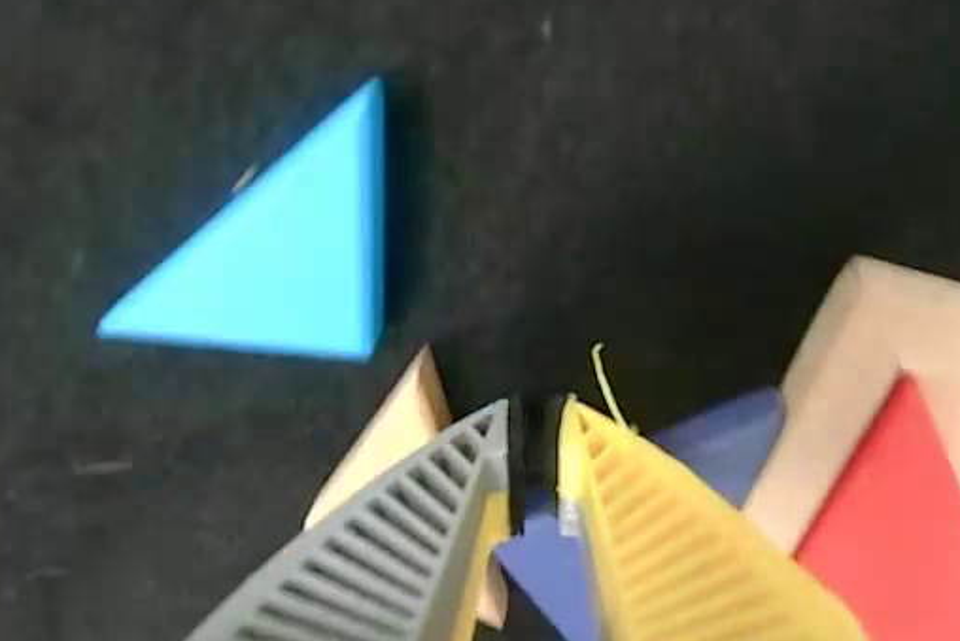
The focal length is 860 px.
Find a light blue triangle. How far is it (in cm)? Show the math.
Pixel: (280, 275)
Edge pixels: (233, 201), (369, 355)
Size in pixels = √((369 - 233)² + (355 - 201)²) = 205 px
Physical size ≈ 2.4 cm
Depth = focal length · physical size / size in pixels = 860 · 2.4 / 205 = 10.1 cm
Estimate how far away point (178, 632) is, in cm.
14.5
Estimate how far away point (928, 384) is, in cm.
11.2
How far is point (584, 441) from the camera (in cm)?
11.4
